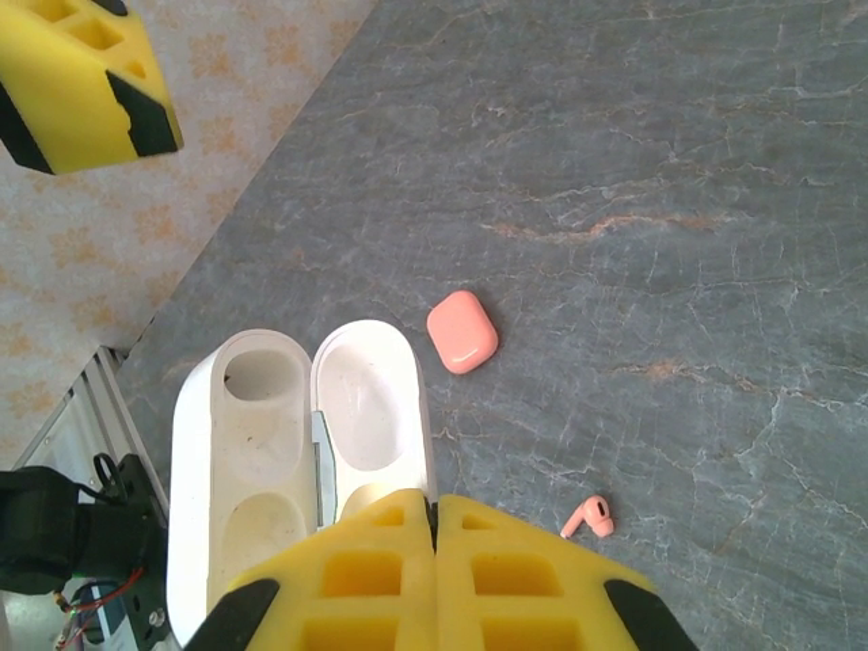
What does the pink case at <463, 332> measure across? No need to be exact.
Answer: 2in
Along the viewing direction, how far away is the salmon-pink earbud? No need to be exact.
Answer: 12in
